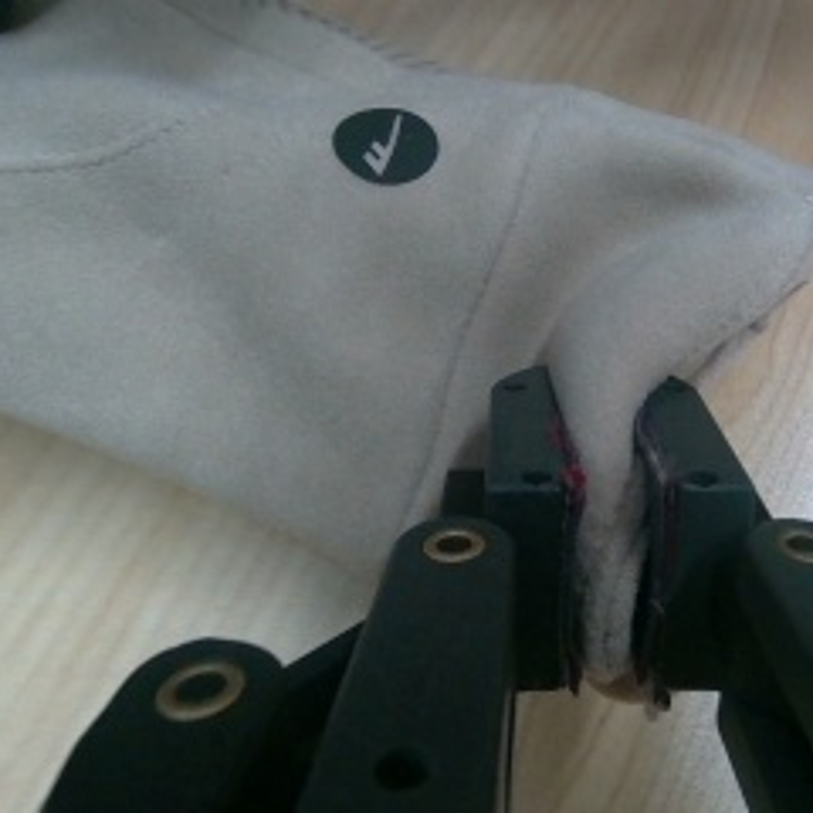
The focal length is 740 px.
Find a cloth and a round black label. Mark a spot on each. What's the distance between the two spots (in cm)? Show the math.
Cloth: at (211, 235), depth ≈ 13.8 cm
Round black label: at (384, 140), depth ≈ 14.4 cm
Offset across the image ≈ 3.7 cm
Depth offset = 14.4 − 13.8 = 0.6 cm
Distance = √(offset across the image² + depth offset²) = √(3.7² + 0.6²) = 3.7 cm
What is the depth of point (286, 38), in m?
0.170
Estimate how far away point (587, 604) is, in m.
0.086
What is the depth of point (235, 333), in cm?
13.2
